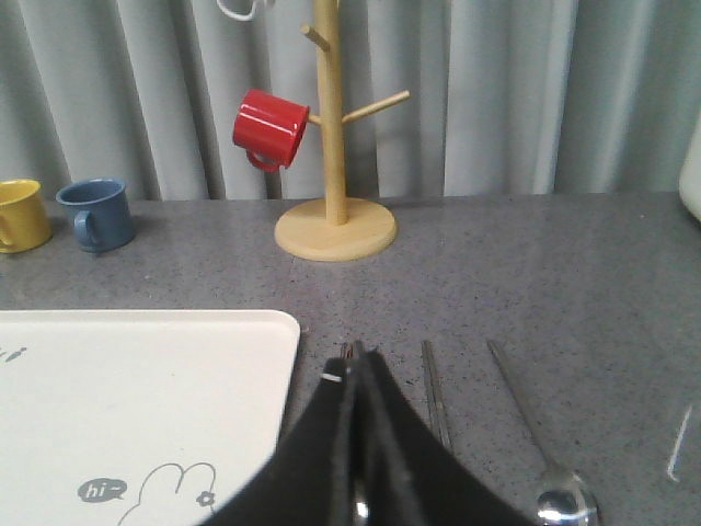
(1) How far does the tray at (x=142, y=415) sit to either side of the jaws (inches)?
Solution: 6.3 to the left
(2) How far away does the tray at (x=142, y=415) sit from the point where this was shot (inches)? Digits only.
Solution: 16.3
(3) How far ahead of the fingertips, in the direction they point, is the spoon at (x=565, y=499) (inches)? Digits only.
Solution: 6.7
(4) I'm the arm. In my wrist camera, how far is the tray at (x=142, y=415) above or below where I'm pointing (inches)?
Solution: 7.6 down
(5) Relative to where the hand is now, is the spoon at (x=565, y=499) left or right?
Solution: right
(6) For the hand to aim right at the spoon at (x=565, y=499), up or down according to its camera?
Solution: down
